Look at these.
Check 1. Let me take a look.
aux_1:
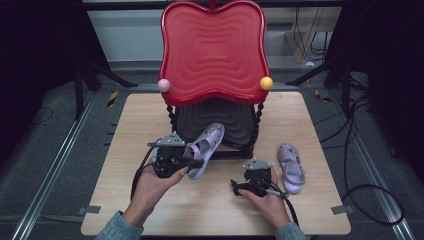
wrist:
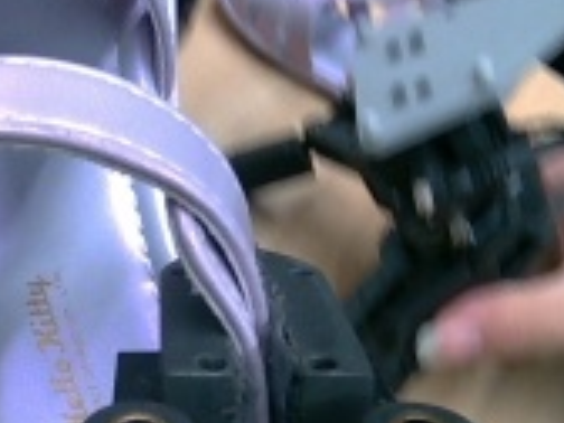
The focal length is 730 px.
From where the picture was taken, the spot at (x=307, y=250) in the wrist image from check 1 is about 0.35 m away.
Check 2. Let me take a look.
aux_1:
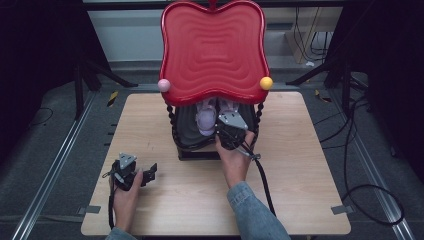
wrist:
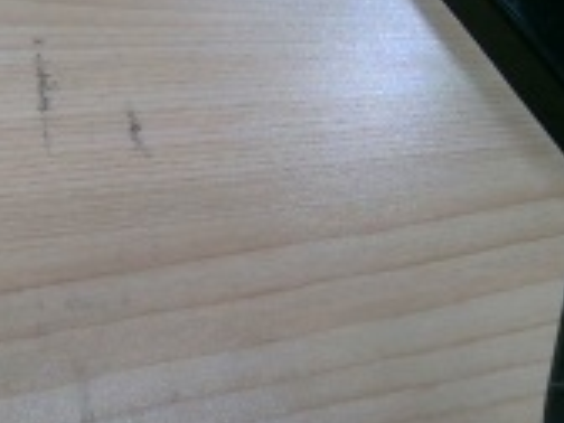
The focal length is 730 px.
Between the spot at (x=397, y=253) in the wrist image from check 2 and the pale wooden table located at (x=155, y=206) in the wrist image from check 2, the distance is 0.05 m.
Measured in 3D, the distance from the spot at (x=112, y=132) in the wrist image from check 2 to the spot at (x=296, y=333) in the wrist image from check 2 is 0.07 m.
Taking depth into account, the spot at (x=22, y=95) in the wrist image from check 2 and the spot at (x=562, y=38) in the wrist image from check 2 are 0.14 m apart.
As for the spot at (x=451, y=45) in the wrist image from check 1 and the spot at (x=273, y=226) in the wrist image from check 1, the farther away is the spot at (x=273, y=226) in the wrist image from check 1.
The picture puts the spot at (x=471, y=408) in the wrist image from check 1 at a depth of 0.33 m.
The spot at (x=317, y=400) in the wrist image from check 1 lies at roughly 0.08 m from the camera.
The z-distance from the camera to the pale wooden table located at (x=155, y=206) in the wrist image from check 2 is 0.16 m.
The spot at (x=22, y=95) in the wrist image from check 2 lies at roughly 0.18 m from the camera.
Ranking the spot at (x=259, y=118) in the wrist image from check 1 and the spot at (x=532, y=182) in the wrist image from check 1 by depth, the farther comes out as the spot at (x=259, y=118) in the wrist image from check 1.
